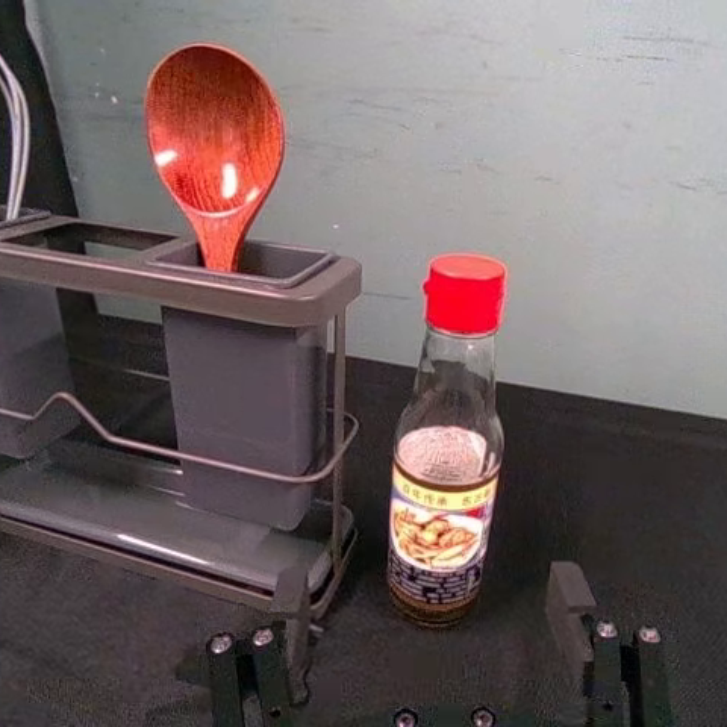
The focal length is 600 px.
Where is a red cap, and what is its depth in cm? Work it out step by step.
Position in the image: (465, 287)
Edges: (427, 294), (503, 294)
Span in the image = 503 - 427 = 76 px
Physical span ≈ 2.8 cm
Distance from the camera = focal length * physical span / span in the image = 600 * 2.8 / 76 = 22.1 cm
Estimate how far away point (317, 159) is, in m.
0.782
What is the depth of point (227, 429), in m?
0.253
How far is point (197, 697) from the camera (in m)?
0.249
